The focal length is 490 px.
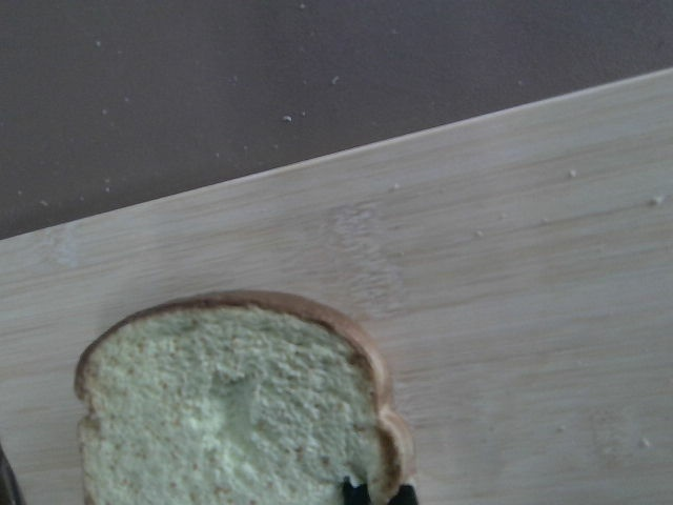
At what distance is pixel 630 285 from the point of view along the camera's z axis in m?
0.146

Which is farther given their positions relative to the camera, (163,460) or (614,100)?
(163,460)

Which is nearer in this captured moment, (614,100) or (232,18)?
(614,100)

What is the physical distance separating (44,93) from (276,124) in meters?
0.100

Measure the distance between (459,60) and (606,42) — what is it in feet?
0.150

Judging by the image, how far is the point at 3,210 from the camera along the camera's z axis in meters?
0.206

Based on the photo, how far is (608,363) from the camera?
149 millimetres

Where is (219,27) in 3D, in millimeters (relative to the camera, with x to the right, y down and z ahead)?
(-44, -82, 180)

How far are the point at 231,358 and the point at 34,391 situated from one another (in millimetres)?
95

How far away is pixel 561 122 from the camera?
145 millimetres

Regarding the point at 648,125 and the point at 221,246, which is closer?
the point at 648,125

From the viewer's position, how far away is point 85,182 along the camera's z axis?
19.7 cm

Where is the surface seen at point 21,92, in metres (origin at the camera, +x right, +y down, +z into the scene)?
(-0.130, -0.065, 0.199)

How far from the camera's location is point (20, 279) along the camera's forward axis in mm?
188

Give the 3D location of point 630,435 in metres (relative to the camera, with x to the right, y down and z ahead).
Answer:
(0.091, 0.057, 0.150)

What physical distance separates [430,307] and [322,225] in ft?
0.147

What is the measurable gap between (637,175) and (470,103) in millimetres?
56

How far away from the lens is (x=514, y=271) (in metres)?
0.152

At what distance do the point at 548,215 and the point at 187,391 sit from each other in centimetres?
12.8

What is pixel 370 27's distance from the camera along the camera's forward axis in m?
0.169

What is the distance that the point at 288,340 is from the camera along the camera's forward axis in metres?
0.154
